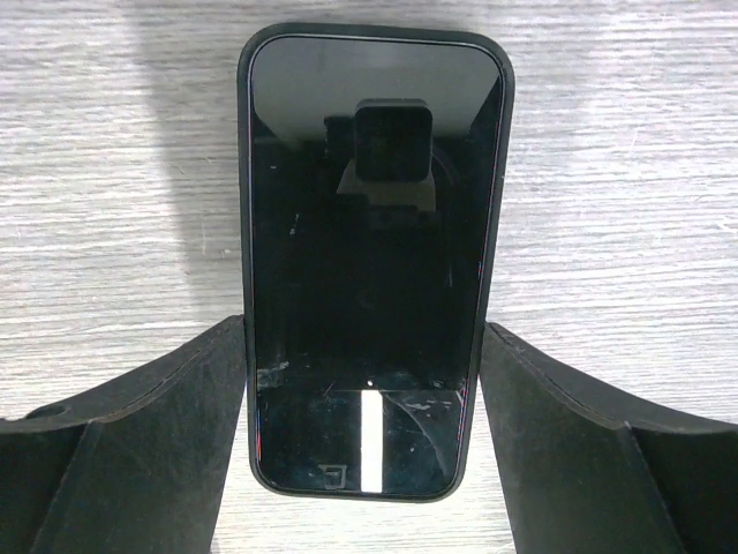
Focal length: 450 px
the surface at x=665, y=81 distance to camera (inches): 5.4
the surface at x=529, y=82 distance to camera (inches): 5.4
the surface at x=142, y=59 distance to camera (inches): 5.1
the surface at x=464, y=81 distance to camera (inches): 4.7
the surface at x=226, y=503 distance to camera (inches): 9.1
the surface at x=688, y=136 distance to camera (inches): 5.8
